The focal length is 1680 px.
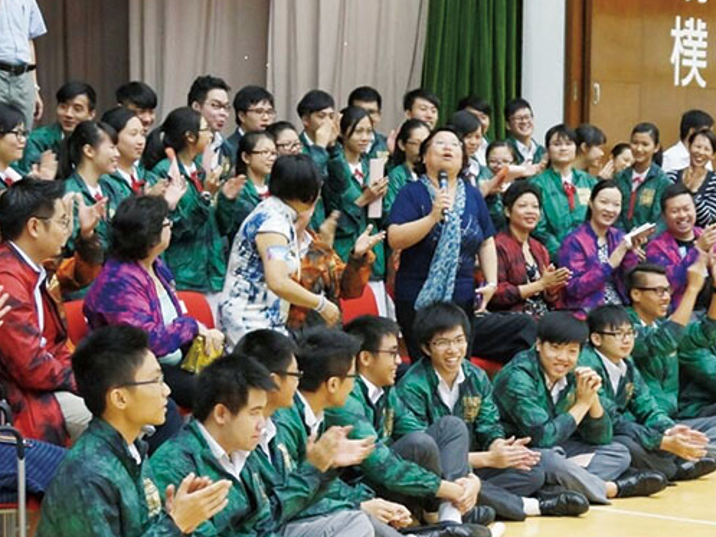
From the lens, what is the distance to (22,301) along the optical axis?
5.14 metres

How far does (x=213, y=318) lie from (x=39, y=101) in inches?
93.1

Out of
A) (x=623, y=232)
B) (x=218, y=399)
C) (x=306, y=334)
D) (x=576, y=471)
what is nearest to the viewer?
(x=218, y=399)

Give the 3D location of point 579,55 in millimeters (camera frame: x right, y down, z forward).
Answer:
(1421, -1368, 10689)

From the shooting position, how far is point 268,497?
4.88 metres

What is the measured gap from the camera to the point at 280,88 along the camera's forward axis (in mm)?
10928

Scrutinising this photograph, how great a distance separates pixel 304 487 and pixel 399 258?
2460 millimetres

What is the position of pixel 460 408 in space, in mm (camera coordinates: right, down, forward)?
(383, 524, 6265)

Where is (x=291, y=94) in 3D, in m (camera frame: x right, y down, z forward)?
(-0.42, -1.13, 10.97)

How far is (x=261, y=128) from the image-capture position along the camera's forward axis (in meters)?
7.57

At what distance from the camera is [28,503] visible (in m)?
4.69

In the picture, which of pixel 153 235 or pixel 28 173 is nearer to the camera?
pixel 153 235

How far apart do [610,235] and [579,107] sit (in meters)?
2.70

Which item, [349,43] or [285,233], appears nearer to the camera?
[285,233]

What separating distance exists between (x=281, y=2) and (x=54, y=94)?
157 centimetres

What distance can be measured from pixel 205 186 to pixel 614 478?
2188 mm

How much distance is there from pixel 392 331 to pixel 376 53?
18.3 feet

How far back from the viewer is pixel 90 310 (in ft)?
18.1

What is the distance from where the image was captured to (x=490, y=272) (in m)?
7.53

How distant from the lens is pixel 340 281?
731 centimetres

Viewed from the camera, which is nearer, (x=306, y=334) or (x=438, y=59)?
(x=306, y=334)

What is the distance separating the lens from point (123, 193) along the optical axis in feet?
21.8

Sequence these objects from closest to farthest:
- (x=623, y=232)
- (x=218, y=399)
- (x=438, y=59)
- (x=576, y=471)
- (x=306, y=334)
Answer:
1. (x=218, y=399)
2. (x=306, y=334)
3. (x=576, y=471)
4. (x=623, y=232)
5. (x=438, y=59)
